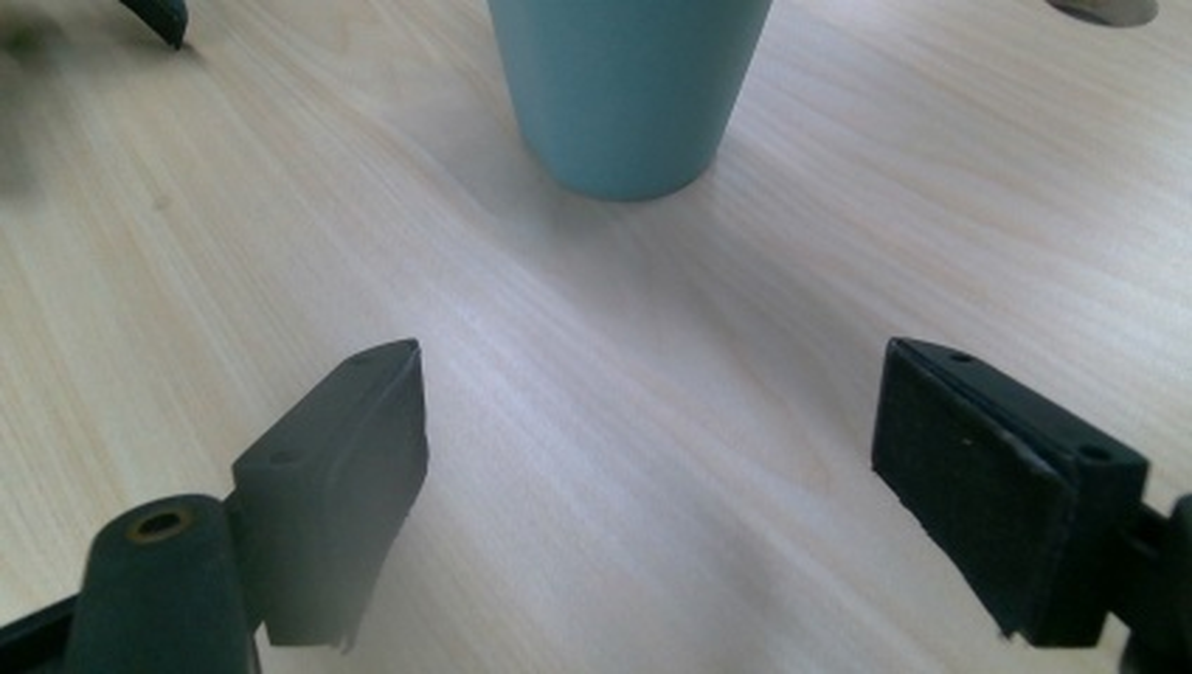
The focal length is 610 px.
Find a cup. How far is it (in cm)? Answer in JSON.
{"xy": [628, 68], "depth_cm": 15.7}
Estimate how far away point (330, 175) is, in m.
0.208
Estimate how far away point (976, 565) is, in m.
0.075
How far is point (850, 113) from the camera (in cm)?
22.9
